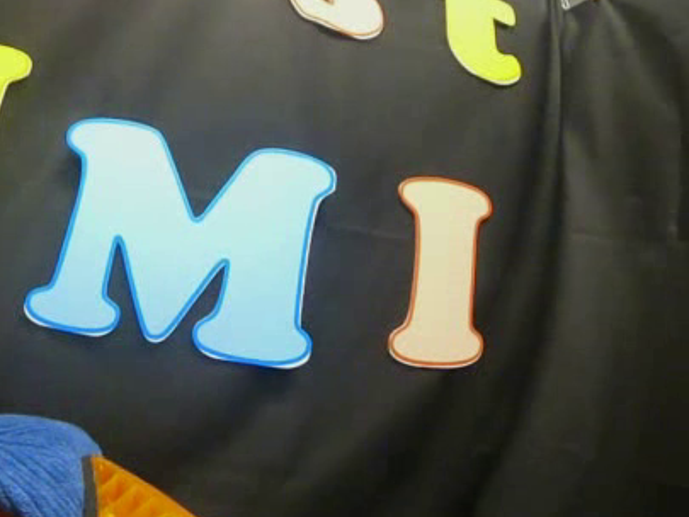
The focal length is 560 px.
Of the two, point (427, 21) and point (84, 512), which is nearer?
point (84, 512)

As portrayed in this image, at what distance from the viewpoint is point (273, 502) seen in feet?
2.246

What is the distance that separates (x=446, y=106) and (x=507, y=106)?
6.14 inches

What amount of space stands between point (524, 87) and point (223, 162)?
64.6 cm

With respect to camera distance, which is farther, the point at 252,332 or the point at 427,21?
the point at 427,21

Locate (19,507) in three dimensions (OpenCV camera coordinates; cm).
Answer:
(-6.1, 6.4, 9.2)

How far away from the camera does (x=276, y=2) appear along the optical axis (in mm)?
776

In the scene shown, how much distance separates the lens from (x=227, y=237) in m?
0.677

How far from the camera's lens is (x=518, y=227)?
91.5cm

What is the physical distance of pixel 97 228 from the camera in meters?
0.606

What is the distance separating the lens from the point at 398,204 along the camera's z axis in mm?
802

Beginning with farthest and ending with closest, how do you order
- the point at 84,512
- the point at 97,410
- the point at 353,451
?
1. the point at 353,451
2. the point at 97,410
3. the point at 84,512

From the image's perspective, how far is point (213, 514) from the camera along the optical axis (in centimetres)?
64.4

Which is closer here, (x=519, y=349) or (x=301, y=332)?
(x=301, y=332)

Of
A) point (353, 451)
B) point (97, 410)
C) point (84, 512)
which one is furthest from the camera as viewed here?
point (353, 451)

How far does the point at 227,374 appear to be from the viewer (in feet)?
2.168

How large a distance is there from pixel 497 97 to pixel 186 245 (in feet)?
2.116

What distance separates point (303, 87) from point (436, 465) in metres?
0.669

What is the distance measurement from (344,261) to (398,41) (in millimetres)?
431

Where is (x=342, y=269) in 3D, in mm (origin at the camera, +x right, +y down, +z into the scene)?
(-2, 17, 748)

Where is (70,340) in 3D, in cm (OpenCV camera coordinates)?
(-31.4, 11.7, 57.9)

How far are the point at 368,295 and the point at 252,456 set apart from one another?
11.14 inches

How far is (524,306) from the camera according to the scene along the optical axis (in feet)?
2.925
